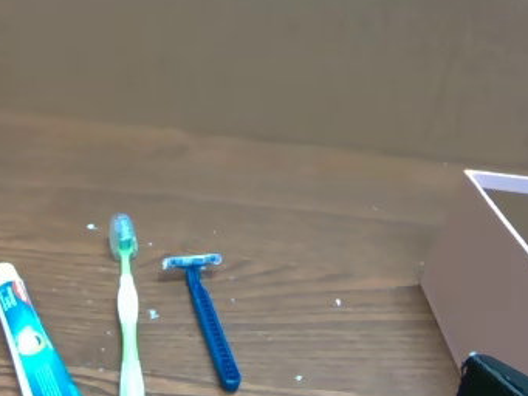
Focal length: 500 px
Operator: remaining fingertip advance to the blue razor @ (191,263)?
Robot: Approx. 24.1 centimetres.
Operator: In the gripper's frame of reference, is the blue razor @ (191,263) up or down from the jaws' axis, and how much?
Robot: Down by 13.7 centimetres.
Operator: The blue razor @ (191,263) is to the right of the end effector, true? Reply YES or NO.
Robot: NO.
